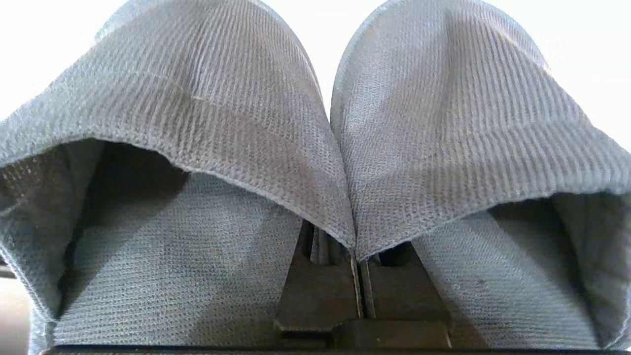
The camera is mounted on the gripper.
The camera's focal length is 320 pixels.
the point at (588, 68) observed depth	45 cm
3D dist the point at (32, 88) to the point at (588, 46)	80 cm
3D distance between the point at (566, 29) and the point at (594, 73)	8 cm
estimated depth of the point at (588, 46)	44 cm
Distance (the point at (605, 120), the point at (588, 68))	8 cm
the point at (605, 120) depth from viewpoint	47 cm
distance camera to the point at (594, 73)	45 cm
